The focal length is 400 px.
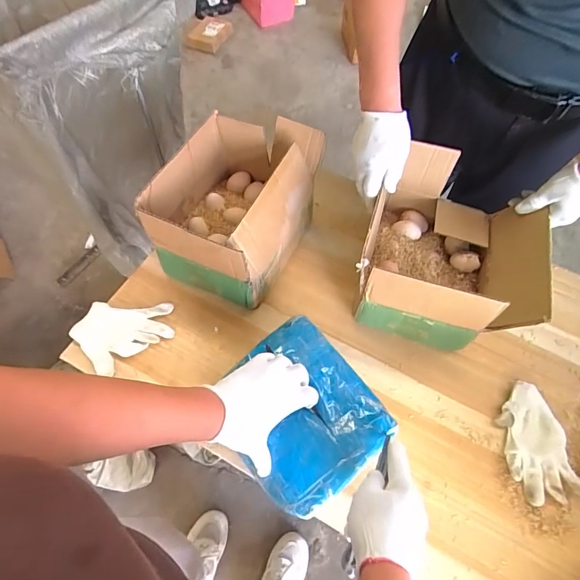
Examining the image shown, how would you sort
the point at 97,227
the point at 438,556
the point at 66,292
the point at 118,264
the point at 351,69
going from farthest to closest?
the point at 351,69 > the point at 66,292 > the point at 118,264 > the point at 97,227 > the point at 438,556

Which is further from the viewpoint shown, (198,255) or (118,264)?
(118,264)

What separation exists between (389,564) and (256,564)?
35.53 inches

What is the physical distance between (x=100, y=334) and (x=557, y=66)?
2.619 feet

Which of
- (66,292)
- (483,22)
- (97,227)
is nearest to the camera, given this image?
(483,22)

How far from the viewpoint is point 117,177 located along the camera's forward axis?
1152 millimetres

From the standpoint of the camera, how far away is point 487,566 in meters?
0.53

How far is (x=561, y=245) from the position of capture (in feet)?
5.47

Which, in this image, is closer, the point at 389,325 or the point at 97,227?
the point at 389,325

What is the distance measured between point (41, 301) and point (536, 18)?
1.63m

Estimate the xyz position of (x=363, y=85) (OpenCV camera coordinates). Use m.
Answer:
(0.106, -0.295, 0.576)

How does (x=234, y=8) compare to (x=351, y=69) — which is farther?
(x=234, y=8)

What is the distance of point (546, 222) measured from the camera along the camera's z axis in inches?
24.58

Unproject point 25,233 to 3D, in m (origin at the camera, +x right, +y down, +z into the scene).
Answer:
(-1.111, -0.239, 1.677)

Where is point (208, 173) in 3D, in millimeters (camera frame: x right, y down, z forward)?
(-152, -215, 738)

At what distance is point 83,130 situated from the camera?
3.436 ft

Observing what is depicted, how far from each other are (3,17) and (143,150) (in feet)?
1.25

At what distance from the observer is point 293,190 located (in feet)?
2.21

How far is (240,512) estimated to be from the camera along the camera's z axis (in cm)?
116.1

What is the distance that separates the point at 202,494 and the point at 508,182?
3.766 ft

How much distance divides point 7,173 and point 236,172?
1547 mm

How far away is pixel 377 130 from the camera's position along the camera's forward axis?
571mm

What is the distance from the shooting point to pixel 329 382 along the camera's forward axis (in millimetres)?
548
